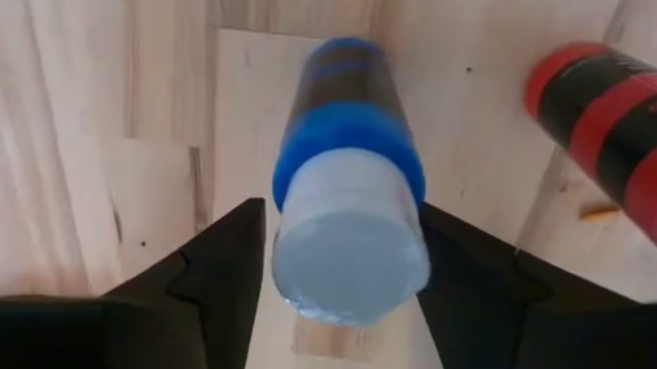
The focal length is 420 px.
Someone wants to drag the red paint bottle to the white cap at (x=350, y=264). Do they drag it right or left in the picture? left
If the red paint bottle stays put, does the white cap at (x=350, y=264) need a nudge closer to the camera or farther from the camera to meet it? farther
Check this for me: is the white cap at (x=350, y=264) narrower than 1.2 cm? no
The red paint bottle won't move. To reach it, does the white cap at (x=350, y=264) go up or down in the image? up
